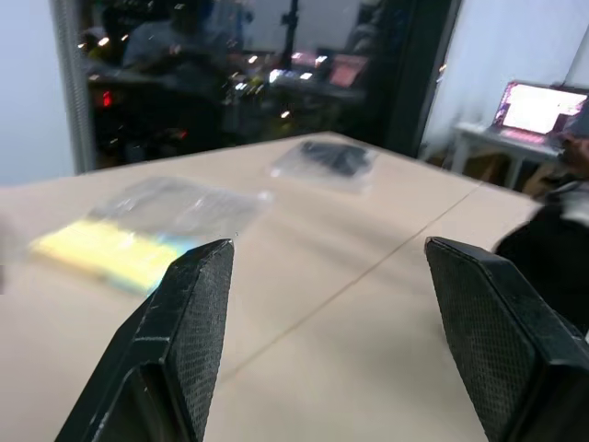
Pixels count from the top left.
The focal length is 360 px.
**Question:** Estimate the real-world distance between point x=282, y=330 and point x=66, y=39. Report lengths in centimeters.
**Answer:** I get 76.2 centimeters.

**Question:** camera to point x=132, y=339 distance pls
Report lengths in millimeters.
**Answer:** 61 millimeters.

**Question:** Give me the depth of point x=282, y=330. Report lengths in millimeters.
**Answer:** Roughly 291 millimeters from the viewpoint.

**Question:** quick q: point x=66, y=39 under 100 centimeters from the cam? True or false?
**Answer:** True

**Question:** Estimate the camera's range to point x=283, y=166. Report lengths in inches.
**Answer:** The camera is 25.8 inches from point x=283, y=166.

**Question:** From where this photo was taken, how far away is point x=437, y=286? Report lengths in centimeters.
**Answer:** Point x=437, y=286 sits about 9.7 centimeters away.

